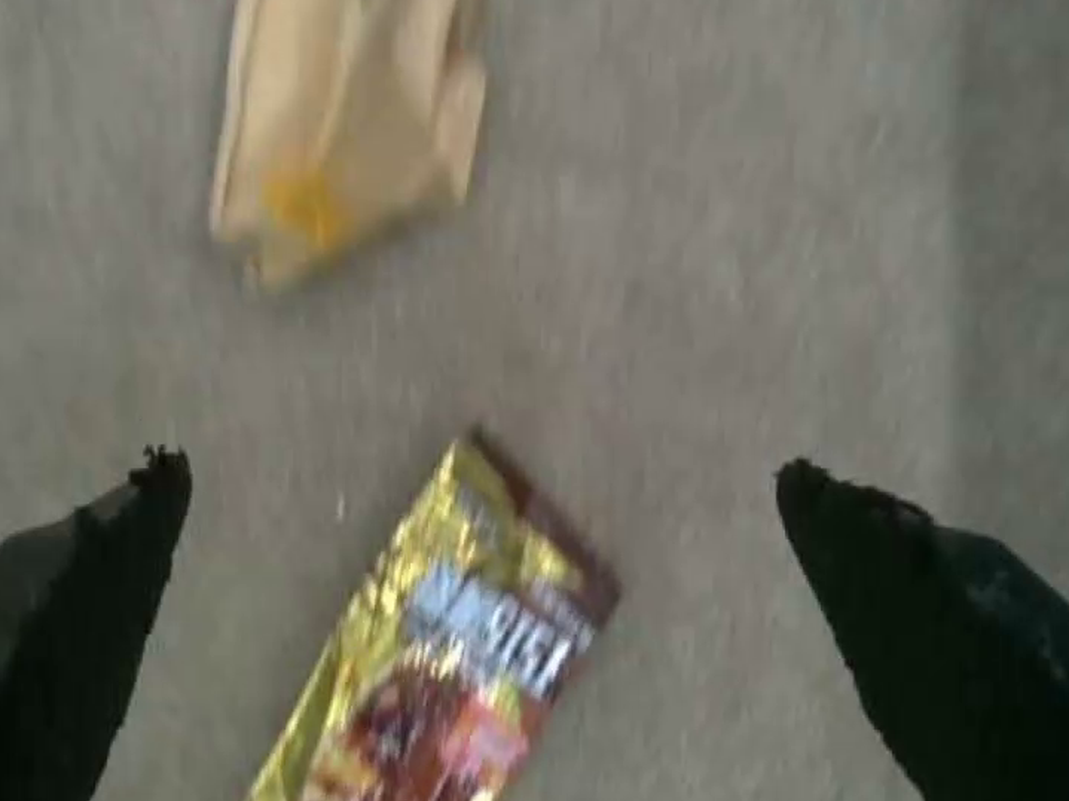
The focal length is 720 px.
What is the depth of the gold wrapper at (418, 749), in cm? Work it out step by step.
Physical span ≈ 7.0 cm
Edge pixels: (306, 682), (497, 797)
Apparent span = sqrt((497 - 306)^2 + (797 - 682)^2) = 223 px
Distance from the camera = focal length * physical span / apparent span = 720 * 7.0 / 223 = 22.6 cm
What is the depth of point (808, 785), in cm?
26.4
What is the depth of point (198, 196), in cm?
24.9
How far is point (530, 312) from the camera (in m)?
0.26
